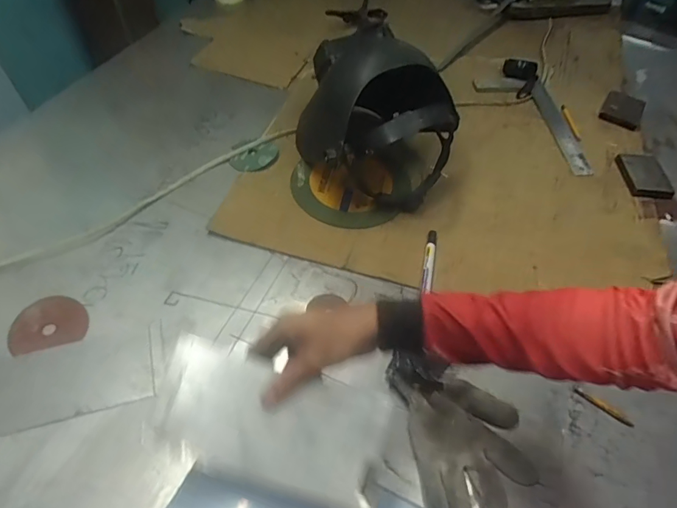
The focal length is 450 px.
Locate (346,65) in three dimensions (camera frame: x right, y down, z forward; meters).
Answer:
(0.012, -0.284, 0.681)

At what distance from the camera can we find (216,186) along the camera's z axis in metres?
0.774

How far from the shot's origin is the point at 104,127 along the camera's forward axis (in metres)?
0.917

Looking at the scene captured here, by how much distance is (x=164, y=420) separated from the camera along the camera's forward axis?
1.380 ft

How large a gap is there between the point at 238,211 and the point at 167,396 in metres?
0.374

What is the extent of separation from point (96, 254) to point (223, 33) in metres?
0.692

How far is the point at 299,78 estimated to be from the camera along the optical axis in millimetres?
1020

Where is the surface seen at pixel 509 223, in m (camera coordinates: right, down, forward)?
(0.285, -0.051, 0.752)

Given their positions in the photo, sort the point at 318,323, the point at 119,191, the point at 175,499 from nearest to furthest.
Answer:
1. the point at 318,323
2. the point at 175,499
3. the point at 119,191

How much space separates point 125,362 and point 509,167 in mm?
712

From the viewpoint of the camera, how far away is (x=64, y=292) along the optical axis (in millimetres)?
643

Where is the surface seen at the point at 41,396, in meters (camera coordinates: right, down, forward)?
(-0.358, 0.172, 0.546)

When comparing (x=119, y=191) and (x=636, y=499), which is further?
(x=119, y=191)

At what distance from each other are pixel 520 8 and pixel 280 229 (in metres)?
0.874

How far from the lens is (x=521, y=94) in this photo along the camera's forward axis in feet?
3.168

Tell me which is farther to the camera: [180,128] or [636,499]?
[180,128]

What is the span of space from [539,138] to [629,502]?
642 mm

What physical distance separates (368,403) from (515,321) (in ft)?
0.522

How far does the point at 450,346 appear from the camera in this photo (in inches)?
16.24

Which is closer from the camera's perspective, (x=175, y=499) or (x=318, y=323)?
(x=318, y=323)

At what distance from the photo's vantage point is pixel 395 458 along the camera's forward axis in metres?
0.534

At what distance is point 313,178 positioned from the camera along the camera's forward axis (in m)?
0.798

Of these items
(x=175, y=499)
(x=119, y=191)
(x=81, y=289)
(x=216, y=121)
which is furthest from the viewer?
(x=216, y=121)
